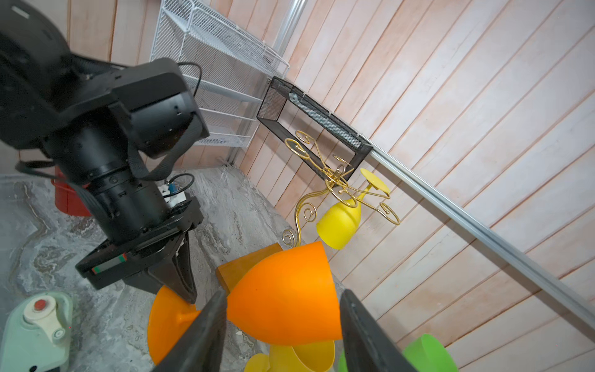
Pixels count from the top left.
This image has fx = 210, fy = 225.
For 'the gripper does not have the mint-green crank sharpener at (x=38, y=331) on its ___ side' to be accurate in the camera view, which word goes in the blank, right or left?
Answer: right
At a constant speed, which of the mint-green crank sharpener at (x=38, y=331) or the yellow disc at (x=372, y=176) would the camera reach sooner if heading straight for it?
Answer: the mint-green crank sharpener
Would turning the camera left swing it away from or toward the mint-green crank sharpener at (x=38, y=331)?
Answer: toward
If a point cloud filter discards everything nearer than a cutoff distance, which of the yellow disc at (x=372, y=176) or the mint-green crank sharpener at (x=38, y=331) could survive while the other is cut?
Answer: the yellow disc
